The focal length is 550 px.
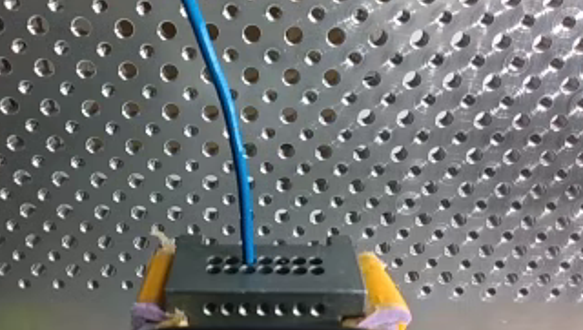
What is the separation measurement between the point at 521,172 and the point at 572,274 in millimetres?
81

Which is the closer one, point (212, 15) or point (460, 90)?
point (212, 15)

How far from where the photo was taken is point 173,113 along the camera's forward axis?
0.930ft

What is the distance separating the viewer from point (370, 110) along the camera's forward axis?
0.934 feet

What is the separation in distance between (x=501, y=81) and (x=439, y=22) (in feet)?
0.148

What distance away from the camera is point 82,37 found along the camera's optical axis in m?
0.258

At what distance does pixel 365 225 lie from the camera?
0.314 metres

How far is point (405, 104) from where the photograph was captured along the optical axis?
285 mm

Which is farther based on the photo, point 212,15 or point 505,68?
point 505,68

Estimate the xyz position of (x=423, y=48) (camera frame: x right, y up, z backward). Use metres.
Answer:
(0.064, 0.056, -0.273)

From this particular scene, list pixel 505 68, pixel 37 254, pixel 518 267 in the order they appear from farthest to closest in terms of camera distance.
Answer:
1. pixel 518 267
2. pixel 37 254
3. pixel 505 68

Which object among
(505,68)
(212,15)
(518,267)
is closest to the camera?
(212,15)

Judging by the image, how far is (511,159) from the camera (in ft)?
1.004

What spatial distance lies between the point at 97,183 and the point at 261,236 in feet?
0.314

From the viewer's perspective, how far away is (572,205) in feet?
1.045

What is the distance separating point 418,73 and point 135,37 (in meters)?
0.139

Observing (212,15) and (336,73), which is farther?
(336,73)

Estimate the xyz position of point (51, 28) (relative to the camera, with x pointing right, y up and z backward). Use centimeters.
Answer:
(-11.2, 6.4, -25.5)

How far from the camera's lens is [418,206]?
1.022ft

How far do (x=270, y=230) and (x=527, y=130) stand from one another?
146mm

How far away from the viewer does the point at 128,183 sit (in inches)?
11.50

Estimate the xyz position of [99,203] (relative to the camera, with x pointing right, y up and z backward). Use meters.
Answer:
(-0.106, -0.021, -0.296)

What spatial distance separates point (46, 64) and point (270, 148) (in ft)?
0.389
